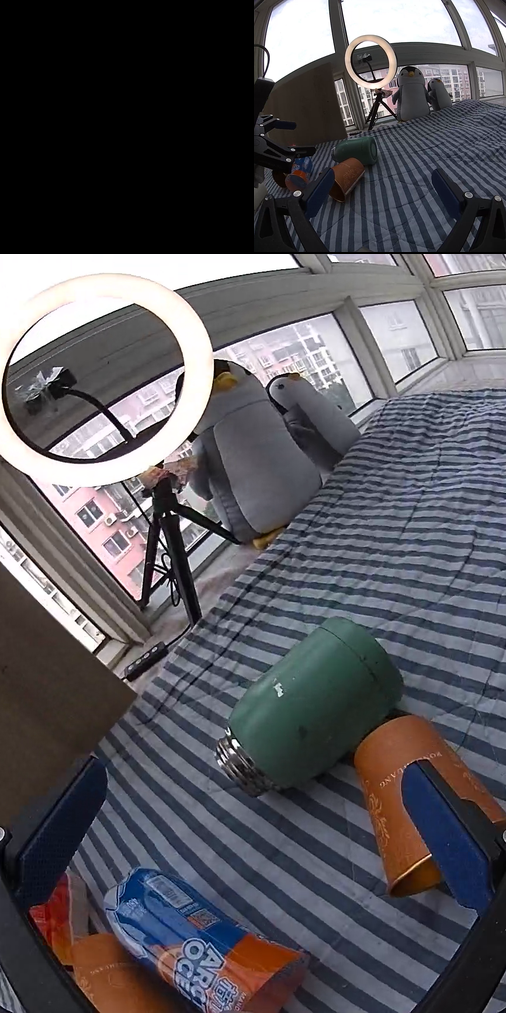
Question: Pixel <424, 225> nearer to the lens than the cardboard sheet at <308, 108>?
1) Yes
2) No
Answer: 1

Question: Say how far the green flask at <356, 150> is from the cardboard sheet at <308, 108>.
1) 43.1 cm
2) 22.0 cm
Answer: 1

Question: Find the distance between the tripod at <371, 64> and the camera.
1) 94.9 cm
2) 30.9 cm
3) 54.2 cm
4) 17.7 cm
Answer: 3

